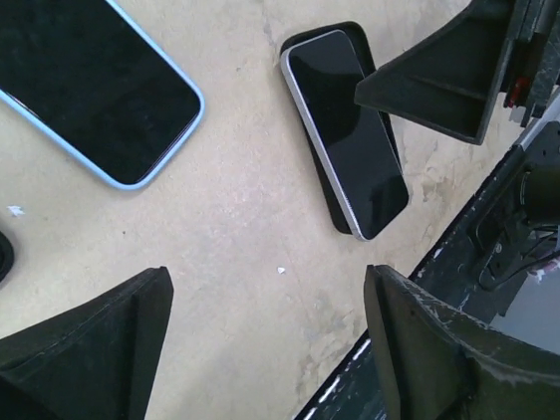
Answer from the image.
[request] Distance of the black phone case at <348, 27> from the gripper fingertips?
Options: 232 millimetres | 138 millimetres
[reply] 232 millimetres
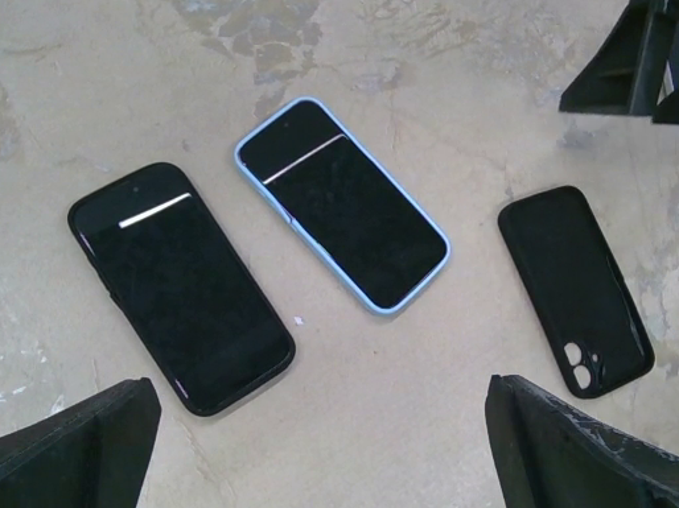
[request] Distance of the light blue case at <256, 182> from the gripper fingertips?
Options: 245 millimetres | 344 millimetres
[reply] 245 millimetres
